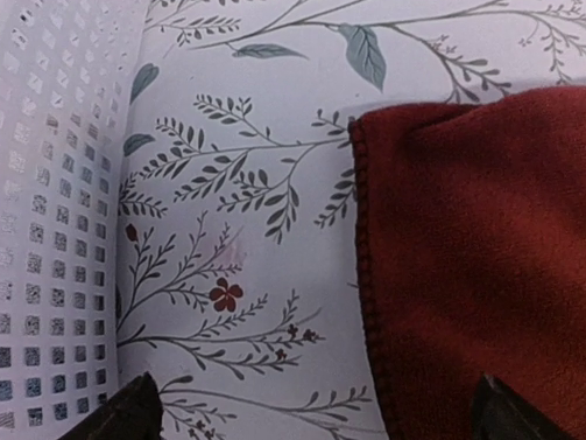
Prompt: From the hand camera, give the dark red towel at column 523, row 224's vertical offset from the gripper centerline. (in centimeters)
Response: up: 3.4

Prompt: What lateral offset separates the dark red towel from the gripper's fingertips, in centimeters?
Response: right: 6.3

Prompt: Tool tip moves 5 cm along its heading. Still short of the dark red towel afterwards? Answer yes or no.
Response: no

